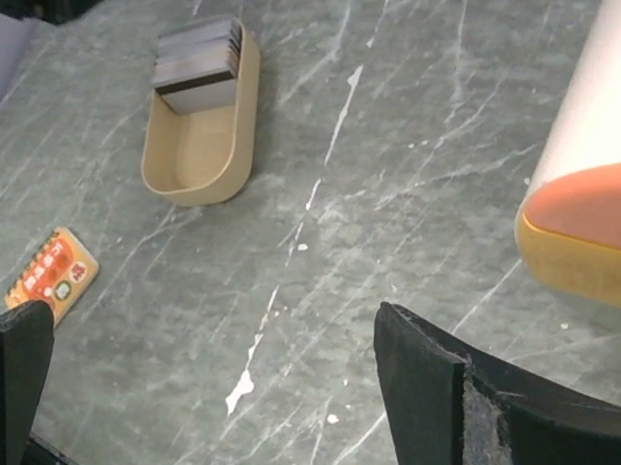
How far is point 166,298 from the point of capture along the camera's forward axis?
1.735 ft

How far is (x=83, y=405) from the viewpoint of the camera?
522mm

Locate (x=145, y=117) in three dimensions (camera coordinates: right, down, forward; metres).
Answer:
(-0.183, -0.127, 0.621)

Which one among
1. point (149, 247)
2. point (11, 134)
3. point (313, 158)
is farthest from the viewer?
point (11, 134)

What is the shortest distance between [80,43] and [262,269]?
430 millimetres

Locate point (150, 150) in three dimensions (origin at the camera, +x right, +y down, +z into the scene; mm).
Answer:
(-155, -79, 544)

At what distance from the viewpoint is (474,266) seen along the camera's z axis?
438 millimetres

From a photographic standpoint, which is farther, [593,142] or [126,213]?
[126,213]

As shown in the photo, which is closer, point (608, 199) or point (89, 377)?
point (608, 199)

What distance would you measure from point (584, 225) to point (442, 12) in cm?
34.2

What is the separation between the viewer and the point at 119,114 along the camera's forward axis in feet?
2.097

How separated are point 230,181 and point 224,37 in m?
0.135

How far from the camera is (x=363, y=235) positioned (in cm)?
47.8

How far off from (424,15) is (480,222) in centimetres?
20.4

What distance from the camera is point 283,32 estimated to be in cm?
58.5

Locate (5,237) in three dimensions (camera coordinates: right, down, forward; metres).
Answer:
(-0.363, 0.005, 0.645)

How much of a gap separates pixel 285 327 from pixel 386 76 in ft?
0.777

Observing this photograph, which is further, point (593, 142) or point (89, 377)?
point (89, 377)

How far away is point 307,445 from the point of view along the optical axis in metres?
0.436

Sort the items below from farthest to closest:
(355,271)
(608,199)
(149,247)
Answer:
1. (149,247)
2. (355,271)
3. (608,199)

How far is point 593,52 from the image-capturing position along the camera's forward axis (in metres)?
0.253

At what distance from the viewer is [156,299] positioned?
1.749ft

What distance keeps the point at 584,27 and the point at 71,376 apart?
537 millimetres
